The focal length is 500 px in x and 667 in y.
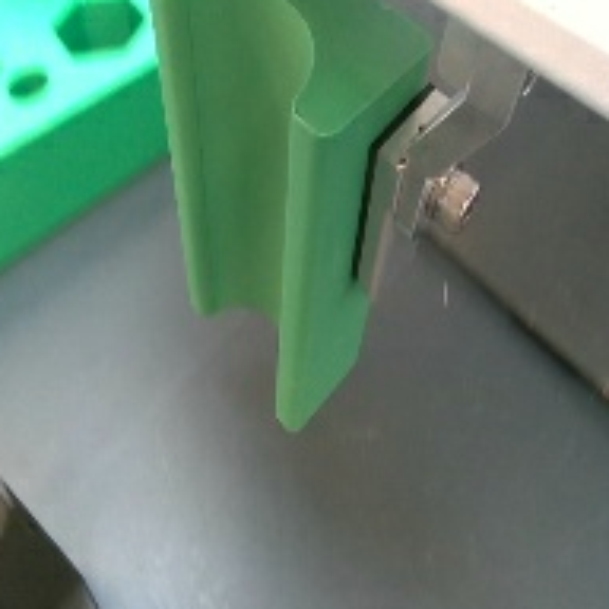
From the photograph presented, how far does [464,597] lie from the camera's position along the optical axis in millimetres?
200

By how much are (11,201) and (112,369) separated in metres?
0.08

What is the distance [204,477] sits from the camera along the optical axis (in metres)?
0.21

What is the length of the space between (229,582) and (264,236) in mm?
105

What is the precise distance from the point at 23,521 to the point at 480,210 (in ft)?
0.74

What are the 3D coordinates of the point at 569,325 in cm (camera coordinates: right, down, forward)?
(12.5, 0.7, 24.2)

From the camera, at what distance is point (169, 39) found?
0.401 feet

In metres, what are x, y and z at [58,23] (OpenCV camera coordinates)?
(-0.143, -0.122, 0.272)

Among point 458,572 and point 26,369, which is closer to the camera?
point 458,572

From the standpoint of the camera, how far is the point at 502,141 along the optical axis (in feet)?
0.83

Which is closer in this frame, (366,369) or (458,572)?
(458,572)

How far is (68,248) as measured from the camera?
0.857 feet

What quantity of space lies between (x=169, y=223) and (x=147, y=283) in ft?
0.11

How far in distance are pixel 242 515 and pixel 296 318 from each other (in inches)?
3.99

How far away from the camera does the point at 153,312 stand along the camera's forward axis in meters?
0.25

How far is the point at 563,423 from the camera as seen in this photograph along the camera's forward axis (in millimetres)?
237

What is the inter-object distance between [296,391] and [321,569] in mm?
77

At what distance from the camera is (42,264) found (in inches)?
10.06

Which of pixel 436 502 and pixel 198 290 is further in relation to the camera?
pixel 436 502

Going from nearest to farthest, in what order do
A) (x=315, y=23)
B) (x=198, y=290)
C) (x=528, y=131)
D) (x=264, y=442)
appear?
(x=315, y=23)
(x=198, y=290)
(x=264, y=442)
(x=528, y=131)

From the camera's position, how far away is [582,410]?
240 millimetres

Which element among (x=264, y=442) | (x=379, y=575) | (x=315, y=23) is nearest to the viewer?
(x=315, y=23)

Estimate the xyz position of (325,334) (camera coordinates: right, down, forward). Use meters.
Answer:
(0.006, 0.006, 0.142)
